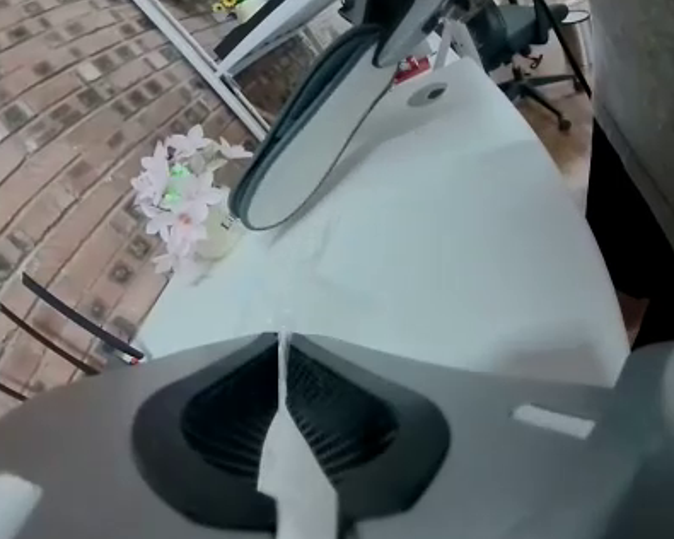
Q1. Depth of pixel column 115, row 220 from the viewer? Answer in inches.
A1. It's 14.3 inches away.

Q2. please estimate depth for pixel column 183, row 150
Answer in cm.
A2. Roughly 28.2 centimeters from the viewpoint.

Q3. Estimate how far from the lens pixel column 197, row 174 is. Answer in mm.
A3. The depth is 312 millimeters.

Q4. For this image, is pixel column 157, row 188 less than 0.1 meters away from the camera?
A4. no

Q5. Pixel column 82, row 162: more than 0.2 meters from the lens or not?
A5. yes

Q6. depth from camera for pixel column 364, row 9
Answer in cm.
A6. Somewhere near 18.9 centimeters.

